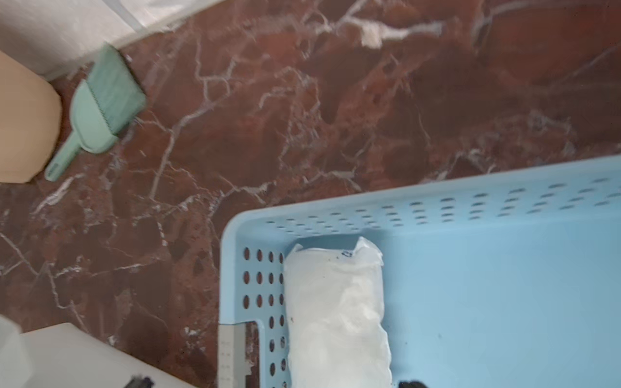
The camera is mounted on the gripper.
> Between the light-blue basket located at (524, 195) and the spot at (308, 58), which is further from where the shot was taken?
spot at (308, 58)
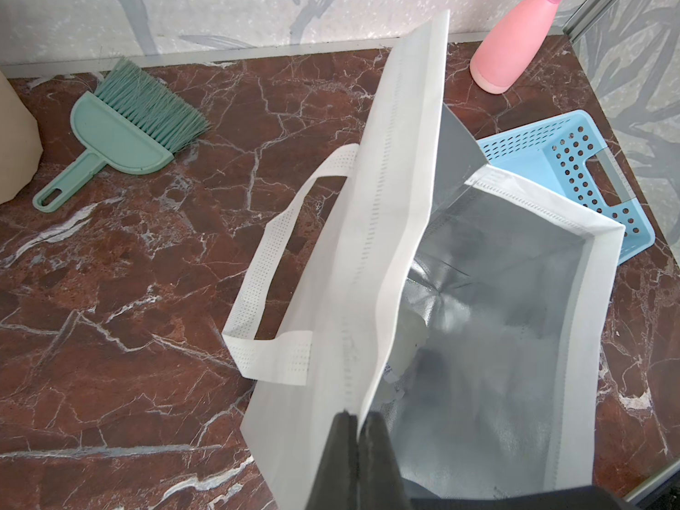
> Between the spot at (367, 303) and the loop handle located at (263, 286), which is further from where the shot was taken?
loop handle located at (263, 286)
